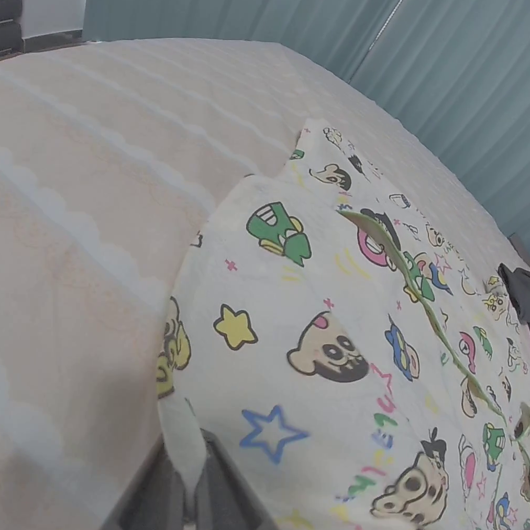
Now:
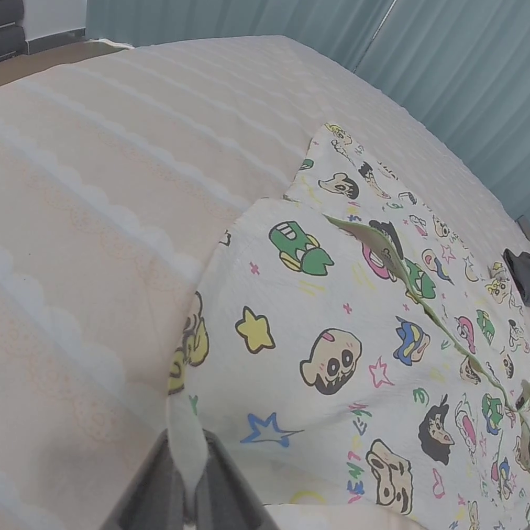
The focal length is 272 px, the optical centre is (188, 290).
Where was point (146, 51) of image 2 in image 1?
[127, 44]
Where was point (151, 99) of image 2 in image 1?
[117, 85]
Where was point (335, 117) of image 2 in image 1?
[324, 118]
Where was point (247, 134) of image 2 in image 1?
[219, 123]
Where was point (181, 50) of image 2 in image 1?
[164, 44]
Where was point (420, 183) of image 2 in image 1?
[413, 191]
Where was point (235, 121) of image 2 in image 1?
[209, 110]
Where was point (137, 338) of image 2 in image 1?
[34, 347]
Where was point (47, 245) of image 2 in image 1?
out of view
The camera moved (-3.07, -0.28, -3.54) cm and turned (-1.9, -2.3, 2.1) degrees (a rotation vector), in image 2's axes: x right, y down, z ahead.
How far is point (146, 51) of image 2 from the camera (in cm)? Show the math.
In image 1: (127, 44)
Lens distortion: too large to triangulate
Depth by eye ≈ 36.9 cm
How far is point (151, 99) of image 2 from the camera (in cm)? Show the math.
In image 1: (117, 85)
Lens distortion: too large to triangulate
Depth by eye ≈ 27.1 cm
